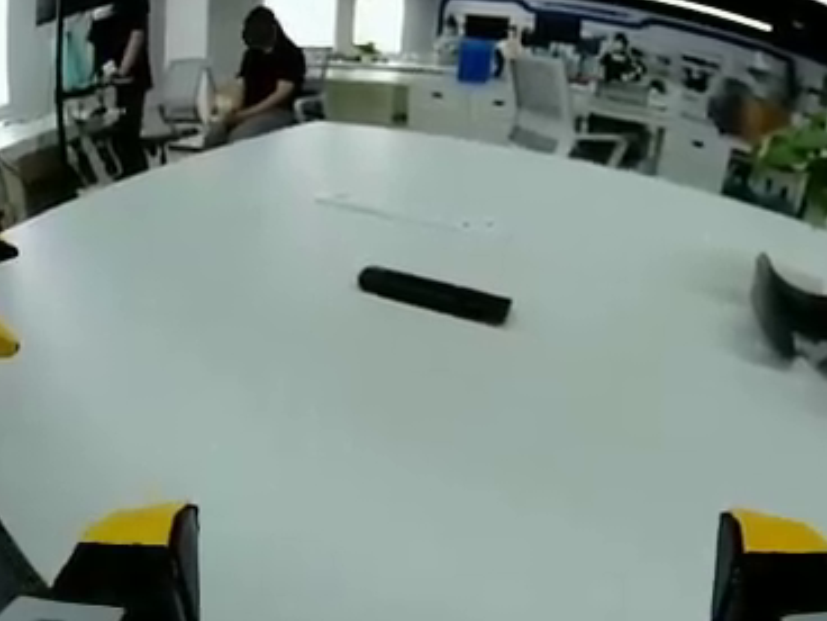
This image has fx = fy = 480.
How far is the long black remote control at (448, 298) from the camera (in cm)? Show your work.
True span ≈ 14.7 cm
Opposite edges: (361, 277), (507, 313)
Apparent span = √((507 − 361)² + (313 − 277)²) = 150 px
Distance from the camera = focal length × true span / apparent span = 480 × 14.7 / 150 = 47.0 cm
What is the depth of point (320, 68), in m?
2.589
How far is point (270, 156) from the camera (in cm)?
91.7
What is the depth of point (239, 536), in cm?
21.2
